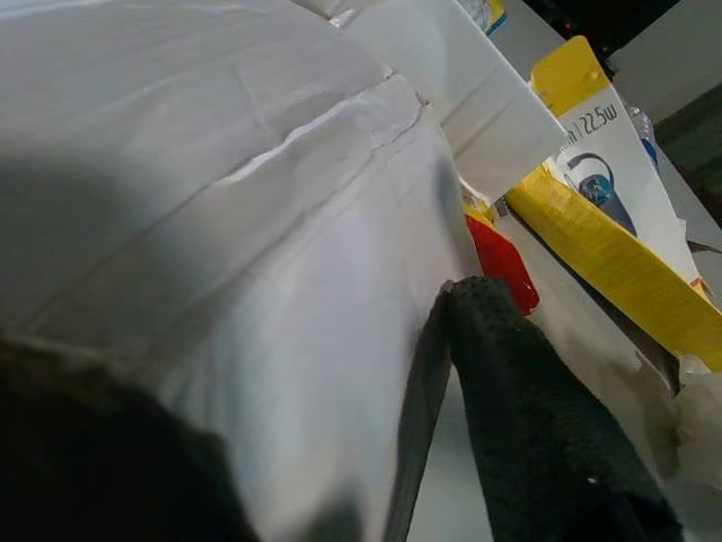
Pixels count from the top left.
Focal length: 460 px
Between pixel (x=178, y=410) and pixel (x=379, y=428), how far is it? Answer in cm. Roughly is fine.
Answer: about 3 centimeters
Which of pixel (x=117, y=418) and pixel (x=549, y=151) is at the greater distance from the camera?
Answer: pixel (x=549, y=151)
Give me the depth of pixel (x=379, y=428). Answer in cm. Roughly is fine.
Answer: about 7 centimeters
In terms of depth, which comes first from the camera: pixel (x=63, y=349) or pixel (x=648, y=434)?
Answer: pixel (x=63, y=349)
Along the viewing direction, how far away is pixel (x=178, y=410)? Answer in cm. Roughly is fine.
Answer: about 7 centimeters
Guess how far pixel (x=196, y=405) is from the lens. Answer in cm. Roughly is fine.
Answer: about 7 centimeters
